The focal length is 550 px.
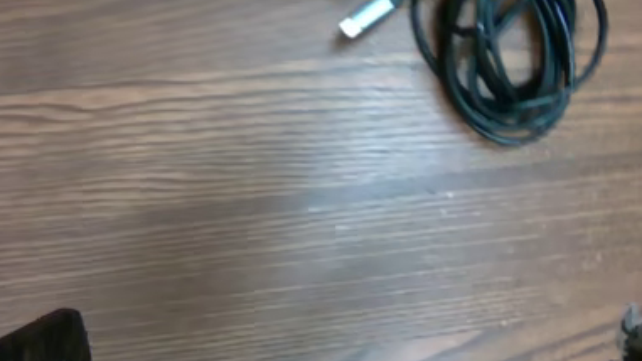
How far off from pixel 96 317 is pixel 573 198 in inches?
10.89

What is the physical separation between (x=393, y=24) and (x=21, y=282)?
247mm

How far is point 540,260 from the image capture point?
1.032 ft

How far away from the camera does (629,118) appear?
317 millimetres

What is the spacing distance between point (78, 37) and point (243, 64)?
0.296ft

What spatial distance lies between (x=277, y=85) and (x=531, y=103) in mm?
142

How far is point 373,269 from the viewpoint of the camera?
31.1cm

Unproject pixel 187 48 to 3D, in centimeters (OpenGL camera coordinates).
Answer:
(-7.4, 7.4, -30.8)

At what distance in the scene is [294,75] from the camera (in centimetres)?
31.0

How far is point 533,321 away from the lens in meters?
0.31

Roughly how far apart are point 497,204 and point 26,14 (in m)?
0.28

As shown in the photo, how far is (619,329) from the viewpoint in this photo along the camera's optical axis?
1.038 ft

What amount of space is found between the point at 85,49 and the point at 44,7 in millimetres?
32

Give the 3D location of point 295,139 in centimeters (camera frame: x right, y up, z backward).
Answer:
(-1.4, 2.4, -31.0)

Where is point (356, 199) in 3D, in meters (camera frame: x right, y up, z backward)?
(0.021, -0.011, -0.311)

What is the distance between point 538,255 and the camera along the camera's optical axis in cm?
31.5

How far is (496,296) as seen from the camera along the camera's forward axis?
313 millimetres

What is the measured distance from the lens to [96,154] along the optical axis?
1.004 feet
